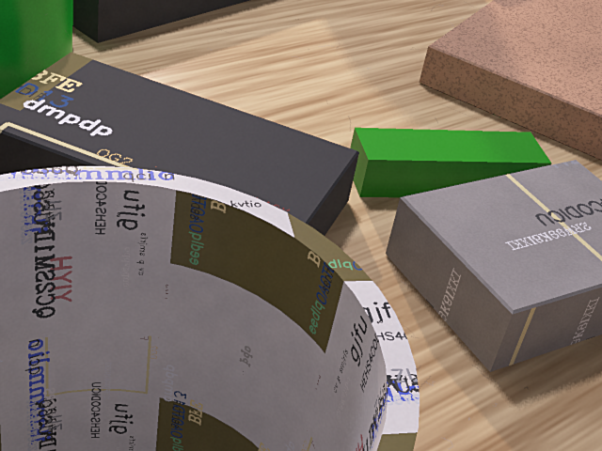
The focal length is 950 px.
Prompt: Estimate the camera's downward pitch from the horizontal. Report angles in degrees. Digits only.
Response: 37

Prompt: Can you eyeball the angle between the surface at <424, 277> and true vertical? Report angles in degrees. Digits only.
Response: 0

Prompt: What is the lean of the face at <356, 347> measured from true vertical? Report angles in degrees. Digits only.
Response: 1

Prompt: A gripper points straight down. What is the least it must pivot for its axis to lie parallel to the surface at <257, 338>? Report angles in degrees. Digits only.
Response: 2

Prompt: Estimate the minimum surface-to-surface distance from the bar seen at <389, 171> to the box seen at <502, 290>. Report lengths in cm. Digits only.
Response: 1.0

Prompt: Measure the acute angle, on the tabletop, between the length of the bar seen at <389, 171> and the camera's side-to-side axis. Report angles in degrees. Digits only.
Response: 11

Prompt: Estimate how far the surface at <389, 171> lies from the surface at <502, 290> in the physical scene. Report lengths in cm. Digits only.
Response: 8.5

